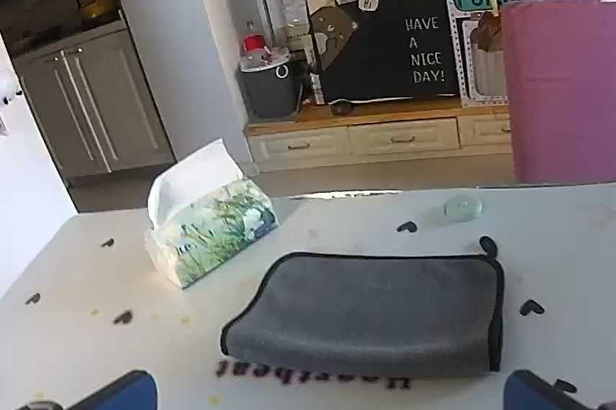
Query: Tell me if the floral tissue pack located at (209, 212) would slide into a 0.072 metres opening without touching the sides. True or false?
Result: false
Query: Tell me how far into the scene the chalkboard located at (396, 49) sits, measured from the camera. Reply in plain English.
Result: Roughly 2.12 metres from the viewpoint.
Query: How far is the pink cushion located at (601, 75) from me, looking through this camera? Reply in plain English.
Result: Looks like 1.67 metres.
